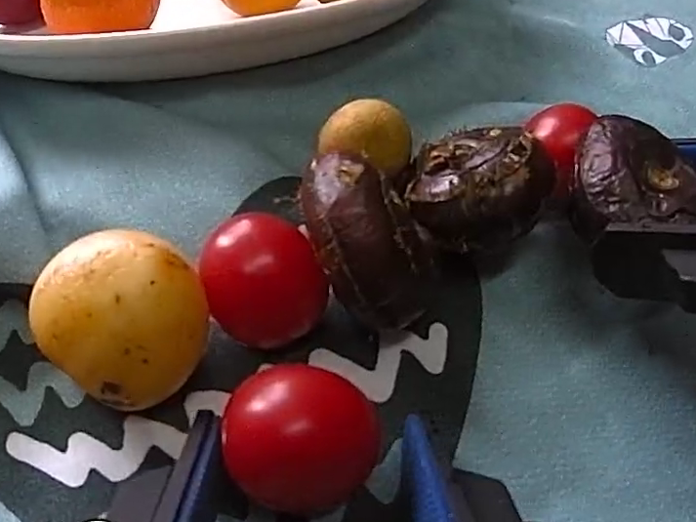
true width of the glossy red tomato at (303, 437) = 3 centimeters
